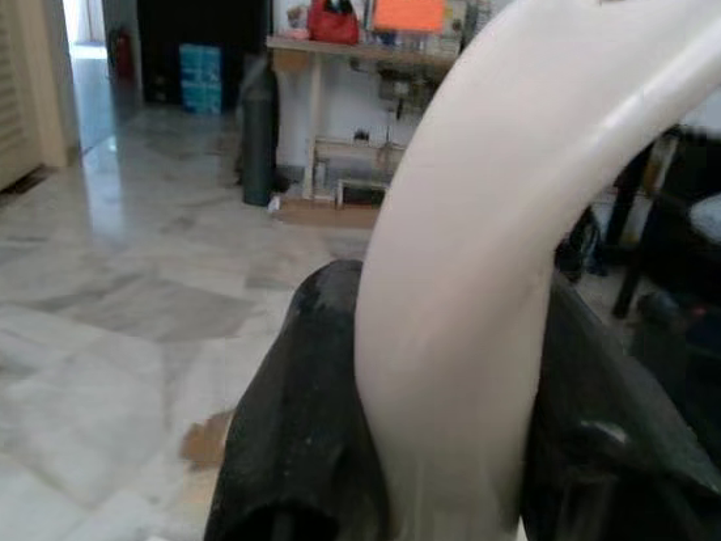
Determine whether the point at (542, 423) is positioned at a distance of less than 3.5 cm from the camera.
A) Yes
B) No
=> B
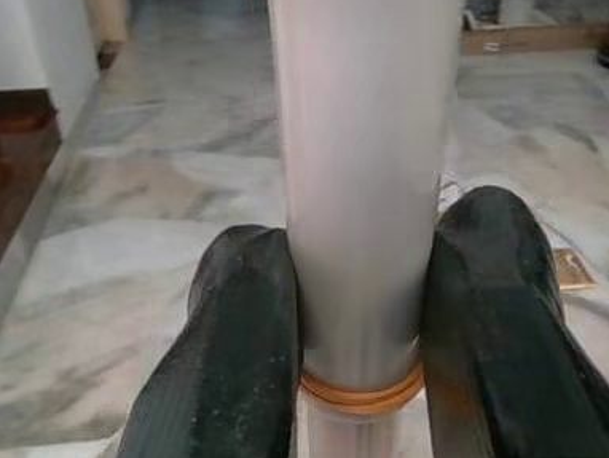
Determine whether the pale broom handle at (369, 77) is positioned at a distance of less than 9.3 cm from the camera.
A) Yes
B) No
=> A
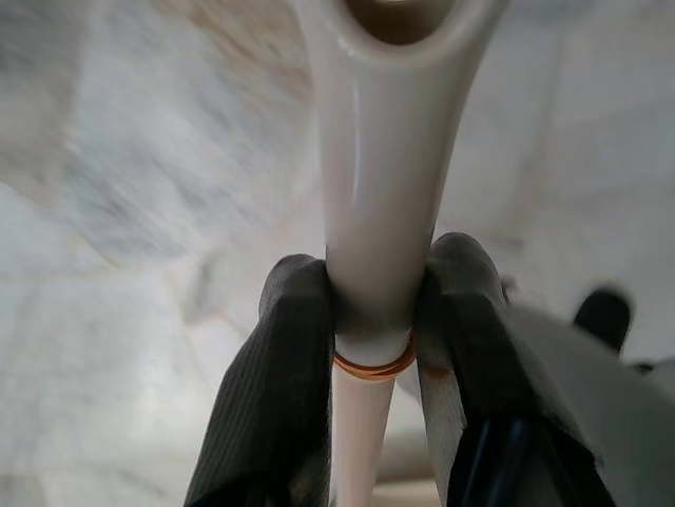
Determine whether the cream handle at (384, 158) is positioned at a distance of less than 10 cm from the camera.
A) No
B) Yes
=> B
